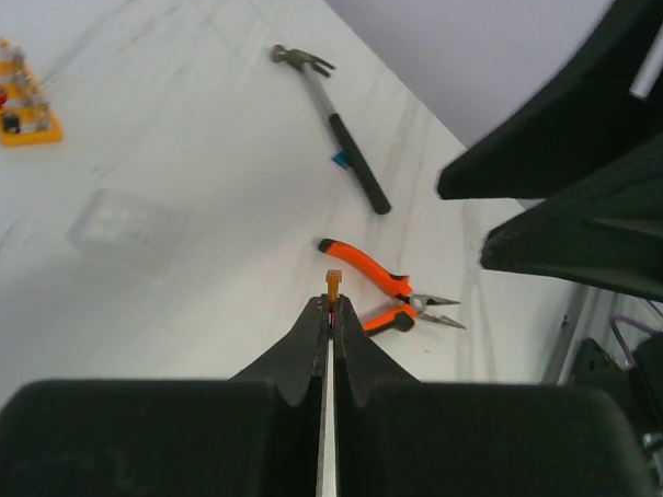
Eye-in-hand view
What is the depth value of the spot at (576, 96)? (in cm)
around 17.9 centimeters
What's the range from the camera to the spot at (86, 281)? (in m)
around 0.279 meters
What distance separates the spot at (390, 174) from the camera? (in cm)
around 51.2 centimeters
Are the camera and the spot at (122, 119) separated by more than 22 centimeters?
yep
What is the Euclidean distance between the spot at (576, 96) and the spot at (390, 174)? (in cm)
around 33.5 centimeters
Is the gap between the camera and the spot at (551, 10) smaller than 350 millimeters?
nope
